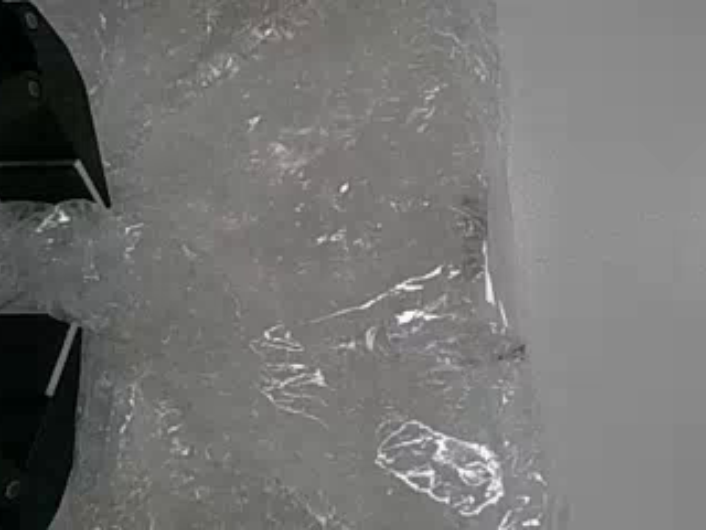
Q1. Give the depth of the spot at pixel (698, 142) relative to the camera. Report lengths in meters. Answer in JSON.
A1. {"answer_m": 0.184}

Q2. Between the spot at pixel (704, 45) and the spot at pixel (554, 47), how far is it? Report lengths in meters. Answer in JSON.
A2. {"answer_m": 0.062}

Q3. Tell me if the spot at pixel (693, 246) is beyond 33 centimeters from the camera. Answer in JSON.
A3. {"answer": false}

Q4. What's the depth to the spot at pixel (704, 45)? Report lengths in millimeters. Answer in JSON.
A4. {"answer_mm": 194}

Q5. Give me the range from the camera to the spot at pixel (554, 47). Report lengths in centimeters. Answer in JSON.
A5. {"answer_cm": 18.7}

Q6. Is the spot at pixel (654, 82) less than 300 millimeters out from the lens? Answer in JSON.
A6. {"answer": true}

